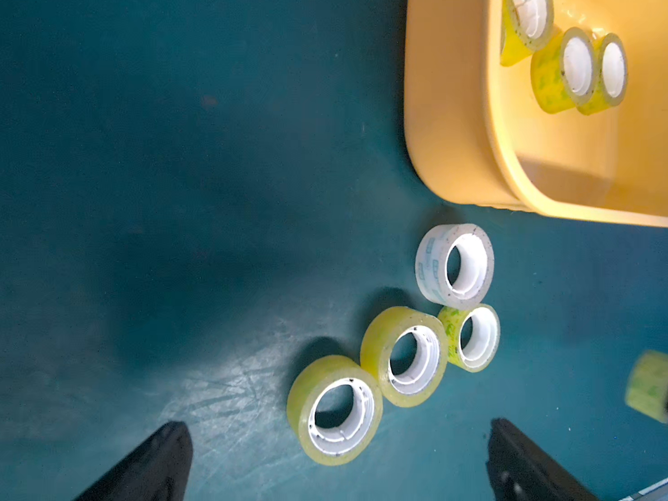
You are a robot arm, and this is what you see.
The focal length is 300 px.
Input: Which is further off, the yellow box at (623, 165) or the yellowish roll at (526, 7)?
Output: yellow box
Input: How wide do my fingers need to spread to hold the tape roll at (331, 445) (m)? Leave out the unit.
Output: 0.047
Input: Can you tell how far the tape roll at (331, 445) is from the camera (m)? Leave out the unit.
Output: 0.143
